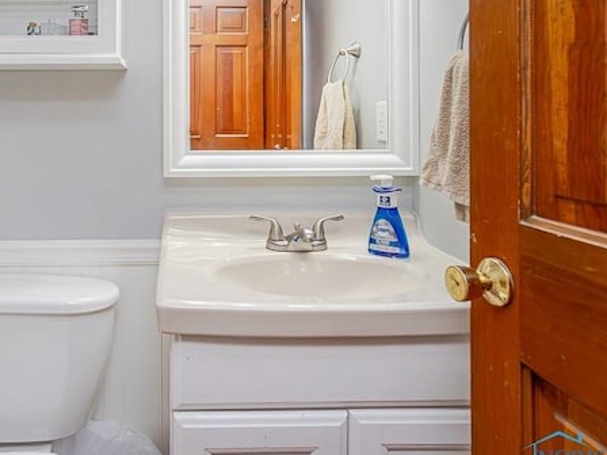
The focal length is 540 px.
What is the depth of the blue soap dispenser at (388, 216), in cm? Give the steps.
Opposite edges: (389, 175), (388, 257)
True span ≈ 19.3 cm
Span in pixels = √((389 - 388)² + (257 - 175)²) = 82 px
Distance = focal length × true span / span in pixels = 540 × 19.3 / 82 = 127.1 cm
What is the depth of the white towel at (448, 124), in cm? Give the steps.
Opposite edges: (464, 48), (460, 219)
True span ≈ 33.5 cm
Span in pixels = √((464 - 460)² + (219 - 48)²) = 171 px
Distance = focal length × true span / span in pixels = 540 × 33.5 / 171 = 105.8 cm
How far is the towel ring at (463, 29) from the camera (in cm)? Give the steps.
Opposite edges: (466, 14), (459, 50)
True span ≈ 7.3 cm
Span in pixels = √((466 - 459)² + (50 - 14)²) = 37 px
Distance = focal length × true span / span in pixels = 540 × 7.3 / 37 = 106.5 cm
